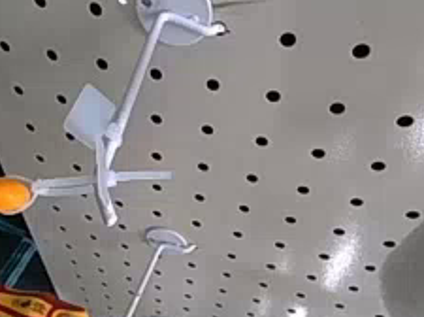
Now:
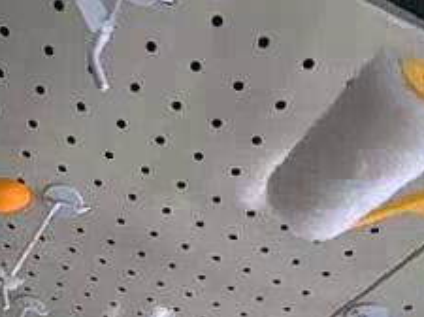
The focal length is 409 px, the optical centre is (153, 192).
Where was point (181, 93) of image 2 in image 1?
[264, 128]
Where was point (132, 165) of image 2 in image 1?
[229, 205]
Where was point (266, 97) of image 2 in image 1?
[381, 116]
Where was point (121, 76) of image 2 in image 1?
[188, 120]
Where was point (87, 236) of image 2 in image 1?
[200, 270]
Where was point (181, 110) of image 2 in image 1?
[269, 145]
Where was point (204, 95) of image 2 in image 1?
[294, 125]
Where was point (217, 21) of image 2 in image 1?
[288, 40]
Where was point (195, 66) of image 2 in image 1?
[272, 97]
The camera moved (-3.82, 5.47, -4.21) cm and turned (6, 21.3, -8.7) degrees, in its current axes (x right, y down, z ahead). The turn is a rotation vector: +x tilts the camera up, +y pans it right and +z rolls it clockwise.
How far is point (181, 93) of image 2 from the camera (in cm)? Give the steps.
Same point in image 1: (264, 128)
Lens distortion: small
Without the rotation = (264, 128) rotated by (-6, -21.3, 8.7) degrees = (114, 178)
Shift in y = 178 - 93 = 85 px
Pixels from centre = 178 - 192 = -14 px
Depth = (focal length × move down - pixels from centre × move ahead) / shift = (409 × 5.47 - (-14) × (-4.21)) / 85 = (2237.23 - 58.94) / 85 = 2178.29 / 85 = 25.6 cm
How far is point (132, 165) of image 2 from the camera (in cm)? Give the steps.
Same point in image 1: (229, 205)
Lens distortion: small
Without the rotation = (229, 205) rotated by (-6, -21.3, 8.7) degrees = (69, 248)
Shift in y = 248 - 165 = 83 px
Pixels from centre = 248 - 192 = 56 px
Depth = (focal length × move down - pixels from centre × move ahead) / shift = (409 × 5.47 - 56 × (-4.21)) / 83 = (2237.23 - (-235.76)) / 83 = 2472.99 / 83 = 29.8 cm
